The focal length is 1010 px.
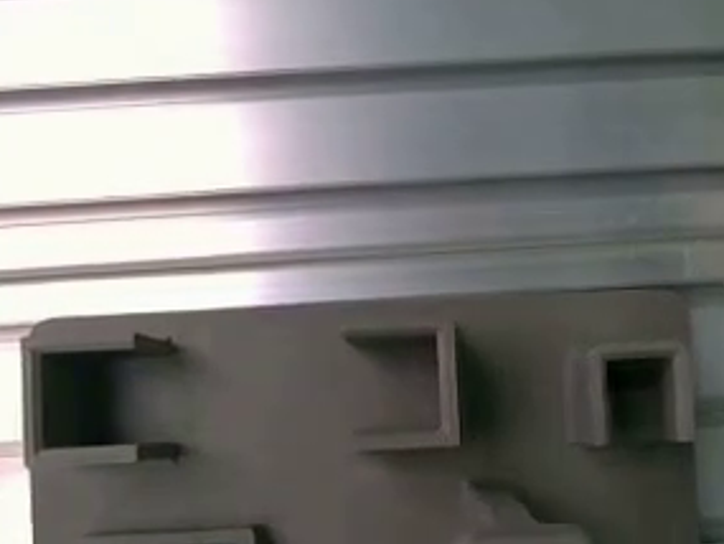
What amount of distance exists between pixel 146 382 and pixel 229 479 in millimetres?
42

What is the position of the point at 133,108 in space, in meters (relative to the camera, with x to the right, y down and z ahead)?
(-0.076, -0.055, 0.356)

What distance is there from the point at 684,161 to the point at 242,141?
0.15 metres

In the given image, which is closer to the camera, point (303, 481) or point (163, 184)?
point (303, 481)

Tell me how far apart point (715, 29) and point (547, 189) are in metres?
0.08

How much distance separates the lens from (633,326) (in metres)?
0.33

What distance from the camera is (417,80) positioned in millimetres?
350

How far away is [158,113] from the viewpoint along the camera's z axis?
1.164ft

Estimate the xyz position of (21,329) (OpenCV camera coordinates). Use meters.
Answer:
(-0.114, 0.020, 0.350)

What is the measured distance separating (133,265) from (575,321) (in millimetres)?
149

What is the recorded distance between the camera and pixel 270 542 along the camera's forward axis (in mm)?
328

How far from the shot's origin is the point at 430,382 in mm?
331

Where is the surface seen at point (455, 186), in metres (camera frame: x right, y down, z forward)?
(0.032, -0.028, 0.345)

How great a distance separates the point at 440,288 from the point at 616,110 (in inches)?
3.36

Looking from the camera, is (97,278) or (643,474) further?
(97,278)

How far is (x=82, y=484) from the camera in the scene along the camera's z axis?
1.097ft

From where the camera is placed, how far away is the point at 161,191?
1.153 feet

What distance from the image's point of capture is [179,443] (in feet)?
1.09

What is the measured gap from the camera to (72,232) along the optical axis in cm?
35.2

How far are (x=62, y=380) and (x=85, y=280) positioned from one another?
4.6cm

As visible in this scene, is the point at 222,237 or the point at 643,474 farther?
the point at 222,237
